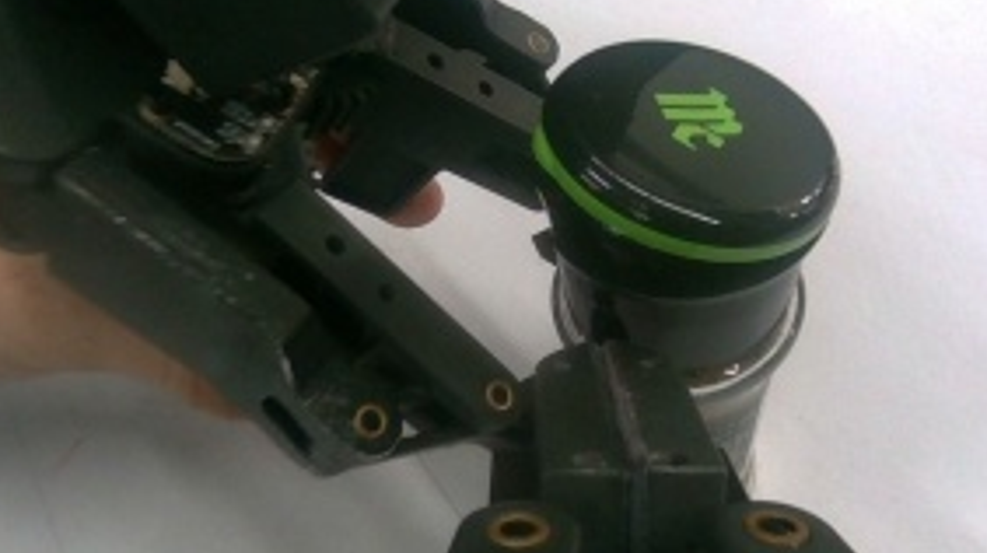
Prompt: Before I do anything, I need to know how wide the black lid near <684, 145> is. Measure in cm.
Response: 3.8cm

